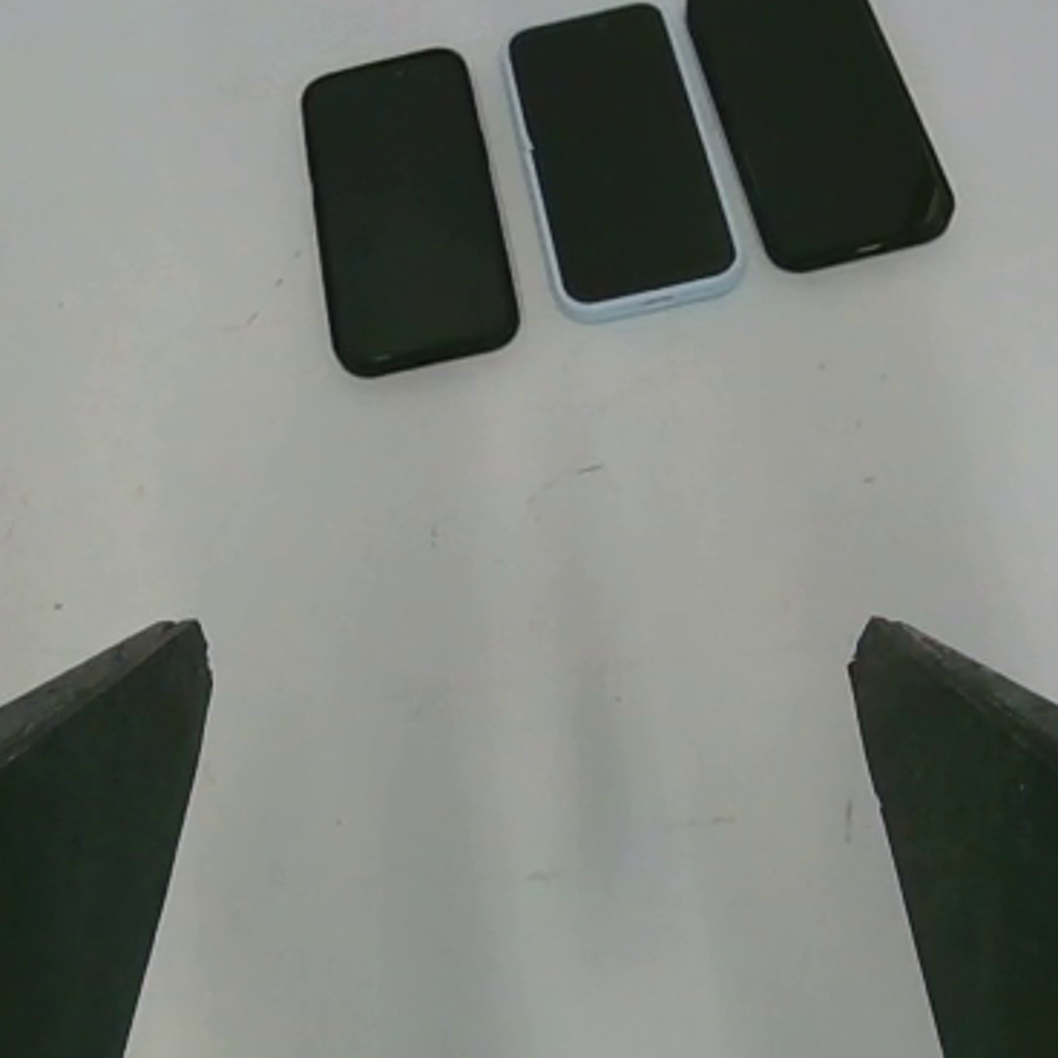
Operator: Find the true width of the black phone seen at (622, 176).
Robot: Approx. 7.2 cm
